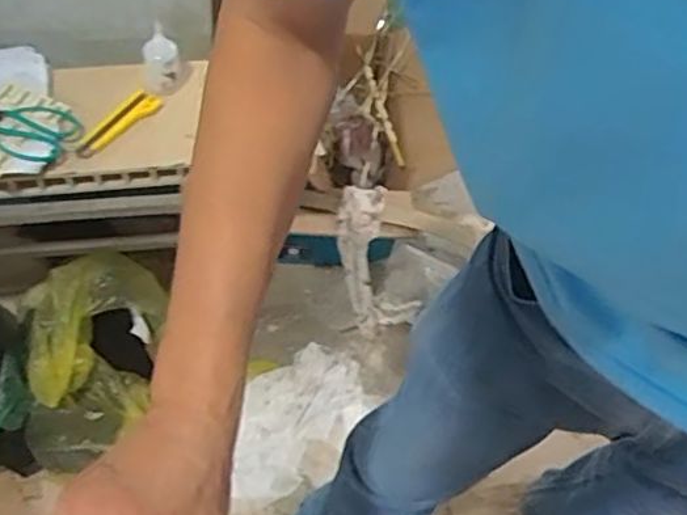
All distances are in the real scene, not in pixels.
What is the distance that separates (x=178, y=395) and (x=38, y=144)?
634 mm

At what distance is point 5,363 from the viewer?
114.5cm

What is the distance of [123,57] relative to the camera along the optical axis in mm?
1080

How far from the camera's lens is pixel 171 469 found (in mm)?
380

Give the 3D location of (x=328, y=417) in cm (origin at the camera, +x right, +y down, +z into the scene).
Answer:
(-3.0, 28.3, 132.6)

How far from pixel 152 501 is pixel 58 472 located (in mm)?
880

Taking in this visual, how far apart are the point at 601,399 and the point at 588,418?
0.134ft

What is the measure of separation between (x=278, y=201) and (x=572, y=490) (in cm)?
76.3

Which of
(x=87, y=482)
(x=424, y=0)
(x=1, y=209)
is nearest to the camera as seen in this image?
(x=424, y=0)

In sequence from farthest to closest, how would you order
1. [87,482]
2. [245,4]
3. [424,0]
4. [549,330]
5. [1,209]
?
[1,209]
[549,330]
[245,4]
[87,482]
[424,0]

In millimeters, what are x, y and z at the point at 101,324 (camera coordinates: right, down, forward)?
(-414, 113, 1230)

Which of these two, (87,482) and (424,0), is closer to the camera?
(424,0)

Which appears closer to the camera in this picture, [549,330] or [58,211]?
[549,330]

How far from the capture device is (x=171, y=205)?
101.8 cm

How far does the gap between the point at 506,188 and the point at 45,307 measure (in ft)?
3.341

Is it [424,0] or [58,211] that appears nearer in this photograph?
[424,0]

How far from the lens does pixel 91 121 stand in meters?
0.964

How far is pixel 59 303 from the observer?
1.154 m

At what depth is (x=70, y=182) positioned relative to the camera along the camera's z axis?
947 mm

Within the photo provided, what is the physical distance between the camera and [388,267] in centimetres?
147.8

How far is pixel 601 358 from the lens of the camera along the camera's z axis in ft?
1.826

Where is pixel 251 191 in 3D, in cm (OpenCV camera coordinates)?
(-5.5, -3.9, 42.9)

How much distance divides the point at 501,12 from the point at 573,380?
14.66 inches
